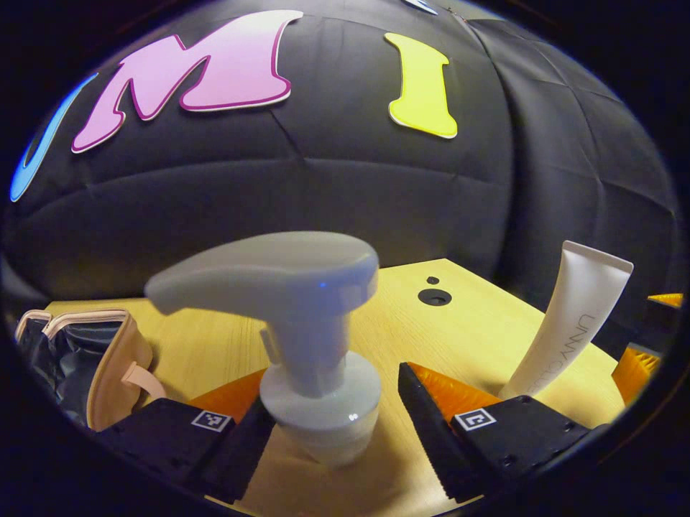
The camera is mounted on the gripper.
- relative depth the wooden table located at column 458, row 329 wrt the pump bottle located at column 321, row 402: 0.189 meters
- closest between the spot at pixel column 271, row 148 and the spot at pixel column 330, row 198: the spot at pixel column 271, row 148
- camera-to-spot at pixel column 175, row 336 distance: 0.243 meters
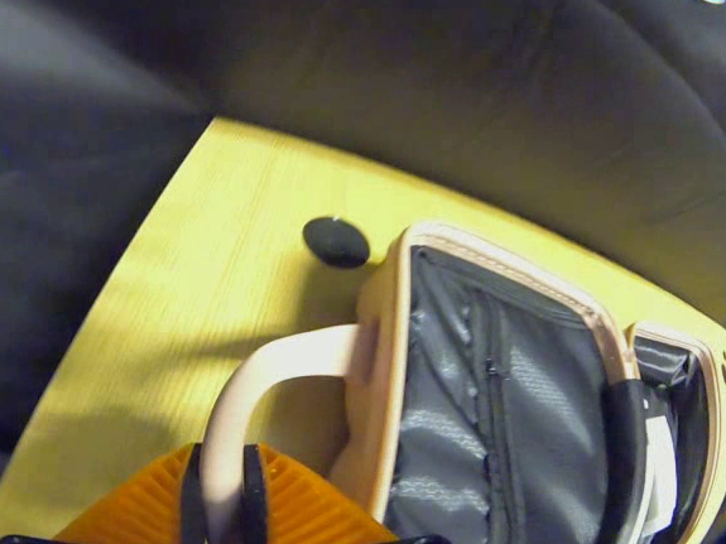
- relative depth the spot at pixel column 293, row 303 wrt the spot at pixel column 150, row 515: 0.191 meters
- closest between the spot at pixel column 18, row 396 and the spot at pixel column 378, row 169: the spot at pixel column 18, row 396
- camera-to-spot at pixel column 532, row 172 distance: 0.350 meters
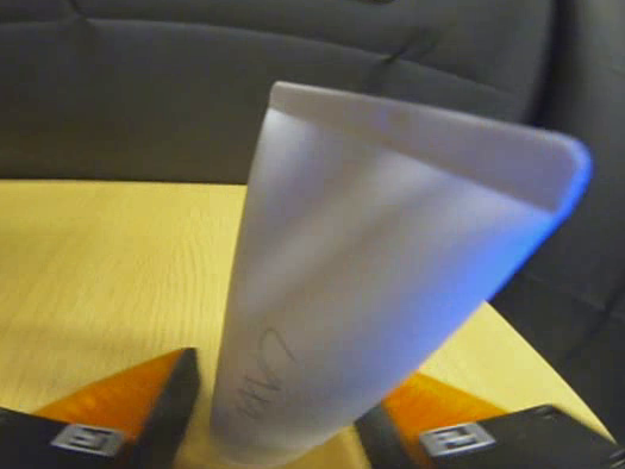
- relative depth the spot at pixel column 179, row 161 wrt the spot at pixel column 204, row 22: 0.097 meters
- closest between the spot at pixel column 274, row 18 and the spot at pixel column 355, row 62: the spot at pixel column 274, row 18
- camera-to-spot at pixel column 43, row 86 distance: 0.256 meters
